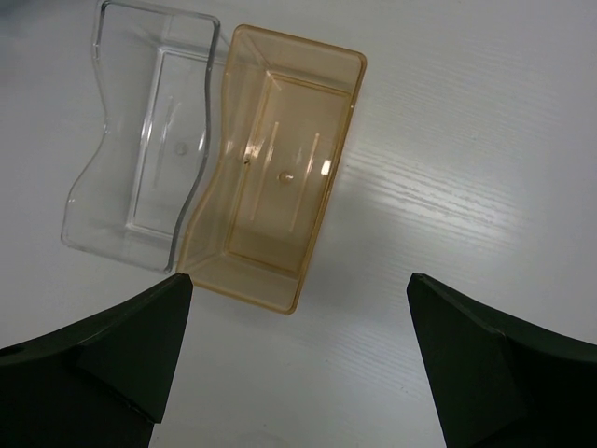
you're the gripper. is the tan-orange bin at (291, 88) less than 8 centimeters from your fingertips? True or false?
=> false
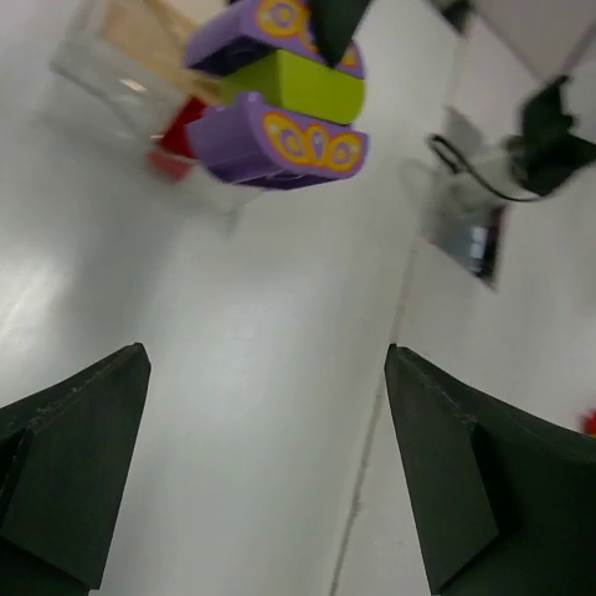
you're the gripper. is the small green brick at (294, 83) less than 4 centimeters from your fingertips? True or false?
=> false
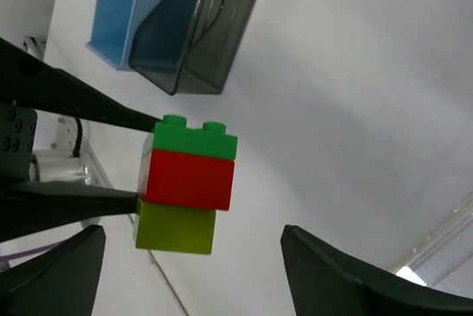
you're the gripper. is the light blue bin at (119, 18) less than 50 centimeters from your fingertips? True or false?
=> true
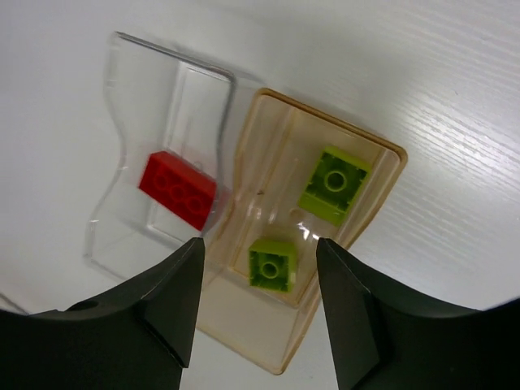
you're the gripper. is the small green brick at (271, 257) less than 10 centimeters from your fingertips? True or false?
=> true
